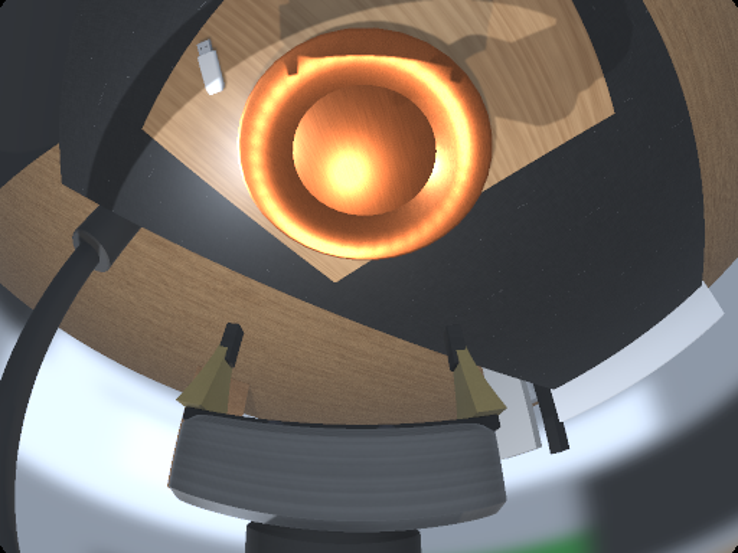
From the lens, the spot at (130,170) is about 23.5 cm away.
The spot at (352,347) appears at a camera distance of 220.6 cm.
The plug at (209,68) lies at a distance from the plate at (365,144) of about 15.9 cm.
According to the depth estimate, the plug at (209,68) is 16.9 cm from the camera.
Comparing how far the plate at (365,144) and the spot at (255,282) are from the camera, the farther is the spot at (255,282).
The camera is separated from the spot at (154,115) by 19.5 cm.
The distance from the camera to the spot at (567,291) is 38.6 cm.
